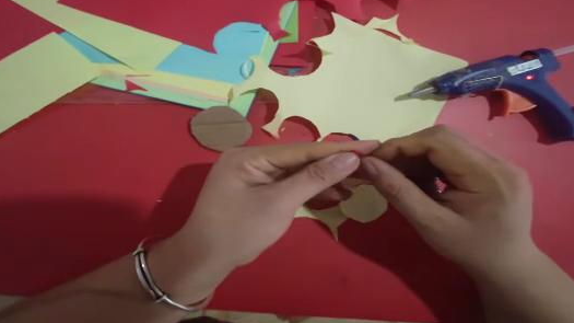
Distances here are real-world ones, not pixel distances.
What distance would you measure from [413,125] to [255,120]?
0.448ft

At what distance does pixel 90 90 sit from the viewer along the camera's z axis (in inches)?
11.26

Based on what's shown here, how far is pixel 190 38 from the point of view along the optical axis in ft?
0.939

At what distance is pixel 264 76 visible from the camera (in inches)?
11.13

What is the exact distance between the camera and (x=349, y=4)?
11.64 inches

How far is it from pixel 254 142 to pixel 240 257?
0.129 m

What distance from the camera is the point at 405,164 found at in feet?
0.794

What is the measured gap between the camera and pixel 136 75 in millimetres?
287

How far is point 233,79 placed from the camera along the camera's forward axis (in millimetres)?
290

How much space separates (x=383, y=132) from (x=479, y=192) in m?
0.117

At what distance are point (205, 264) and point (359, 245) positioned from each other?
0.146 meters

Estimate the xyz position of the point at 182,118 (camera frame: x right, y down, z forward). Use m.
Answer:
(-0.093, -0.051, 0.292)

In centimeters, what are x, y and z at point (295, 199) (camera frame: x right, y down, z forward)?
(0.4, 2.8, 20.3)

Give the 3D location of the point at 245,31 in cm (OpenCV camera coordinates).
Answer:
(-3.8, -15.5, 28.8)

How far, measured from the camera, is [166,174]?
292mm

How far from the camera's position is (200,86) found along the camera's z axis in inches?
11.30

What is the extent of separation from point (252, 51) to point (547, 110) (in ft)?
0.845

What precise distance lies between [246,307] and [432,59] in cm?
33.5
